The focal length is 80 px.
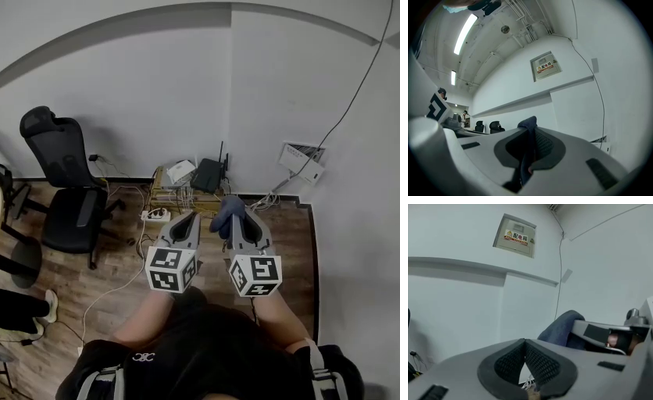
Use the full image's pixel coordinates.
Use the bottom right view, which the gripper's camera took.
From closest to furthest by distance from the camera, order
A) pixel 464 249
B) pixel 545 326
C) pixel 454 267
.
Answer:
pixel 464 249
pixel 454 267
pixel 545 326

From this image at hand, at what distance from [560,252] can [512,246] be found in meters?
0.706

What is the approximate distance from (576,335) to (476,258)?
0.870 meters

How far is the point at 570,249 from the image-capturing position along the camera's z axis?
0.993m

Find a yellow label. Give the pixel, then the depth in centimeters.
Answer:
(515,235), 81.3 centimeters

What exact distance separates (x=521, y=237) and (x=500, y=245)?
1.027ft

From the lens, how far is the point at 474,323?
762 mm

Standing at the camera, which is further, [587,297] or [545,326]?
[545,326]

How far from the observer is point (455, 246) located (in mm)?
498

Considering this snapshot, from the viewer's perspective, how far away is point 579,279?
2.946 feet

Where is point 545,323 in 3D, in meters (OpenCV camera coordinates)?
(0.192, 0.277, 1.051)

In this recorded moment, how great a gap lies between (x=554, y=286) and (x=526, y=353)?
109.4cm

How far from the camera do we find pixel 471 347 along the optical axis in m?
0.733

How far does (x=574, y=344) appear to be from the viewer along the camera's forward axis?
13.2 centimetres

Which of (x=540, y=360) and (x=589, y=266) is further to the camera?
(x=589, y=266)

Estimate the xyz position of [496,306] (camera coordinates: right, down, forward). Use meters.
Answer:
(-0.377, 0.051, 0.874)

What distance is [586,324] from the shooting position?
0.379 ft

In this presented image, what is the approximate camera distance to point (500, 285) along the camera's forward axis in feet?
2.911

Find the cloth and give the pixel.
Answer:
[560,327]
